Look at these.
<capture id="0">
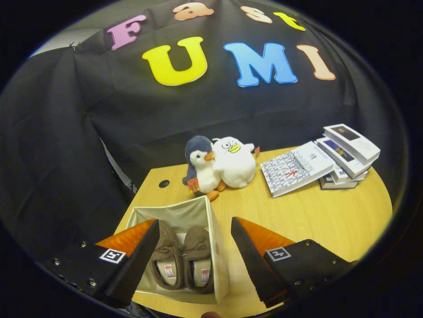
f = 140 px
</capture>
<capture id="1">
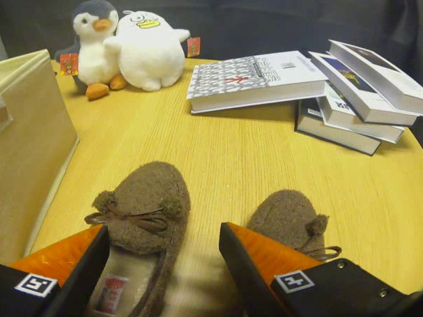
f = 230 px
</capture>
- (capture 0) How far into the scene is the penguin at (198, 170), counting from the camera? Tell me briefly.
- I'd estimate 46.7 centimeters.
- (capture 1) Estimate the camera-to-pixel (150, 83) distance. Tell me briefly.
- 42.8 centimeters, roughly.
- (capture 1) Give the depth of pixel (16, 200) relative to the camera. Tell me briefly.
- 17.4 centimeters.
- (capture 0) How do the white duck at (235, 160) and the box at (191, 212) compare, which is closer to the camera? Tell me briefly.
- The box, it seems.
